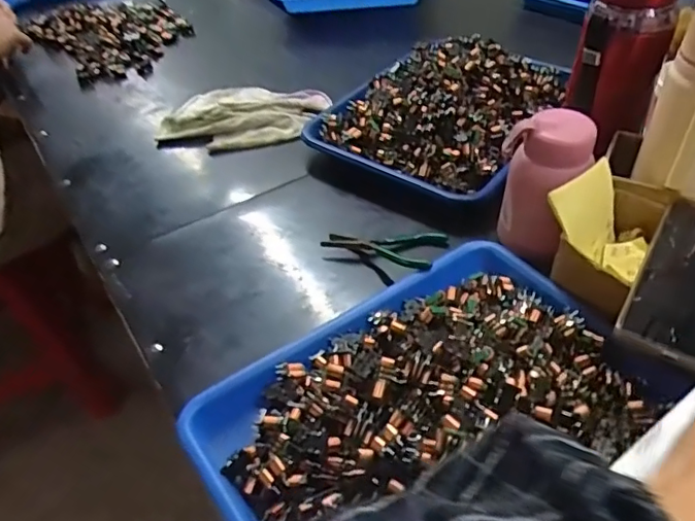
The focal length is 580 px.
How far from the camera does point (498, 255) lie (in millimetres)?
548

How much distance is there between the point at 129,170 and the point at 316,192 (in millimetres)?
248

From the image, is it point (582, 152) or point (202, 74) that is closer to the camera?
point (582, 152)

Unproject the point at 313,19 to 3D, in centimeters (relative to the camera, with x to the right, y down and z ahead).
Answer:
(-6.4, -45.8, 110.4)

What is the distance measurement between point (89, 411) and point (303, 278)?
1.113 meters

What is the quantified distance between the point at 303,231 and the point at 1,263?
66.8 centimetres

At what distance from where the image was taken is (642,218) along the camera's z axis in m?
0.535

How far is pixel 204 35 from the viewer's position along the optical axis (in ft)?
3.360

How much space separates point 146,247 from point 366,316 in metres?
0.255

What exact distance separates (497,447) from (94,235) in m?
0.521

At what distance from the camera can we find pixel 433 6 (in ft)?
3.865

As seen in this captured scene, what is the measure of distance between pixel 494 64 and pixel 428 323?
1.309 feet

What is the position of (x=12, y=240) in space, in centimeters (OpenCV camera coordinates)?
(-55.4, -3.3, 96.4)

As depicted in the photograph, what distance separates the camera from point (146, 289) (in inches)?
22.33

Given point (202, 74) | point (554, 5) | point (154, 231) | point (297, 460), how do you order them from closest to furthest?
point (297, 460) → point (154, 231) → point (202, 74) → point (554, 5)

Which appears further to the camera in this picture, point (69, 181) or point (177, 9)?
point (177, 9)

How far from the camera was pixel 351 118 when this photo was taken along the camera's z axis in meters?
0.726

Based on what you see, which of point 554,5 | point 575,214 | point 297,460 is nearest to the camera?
point 297,460

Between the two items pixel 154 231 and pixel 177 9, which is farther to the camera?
pixel 177 9

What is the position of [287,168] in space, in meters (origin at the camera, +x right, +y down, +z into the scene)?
(-0.078, -0.120, 0.755)

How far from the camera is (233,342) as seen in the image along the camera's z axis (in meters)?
0.525

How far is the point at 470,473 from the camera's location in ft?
0.844

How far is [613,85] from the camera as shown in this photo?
559 millimetres
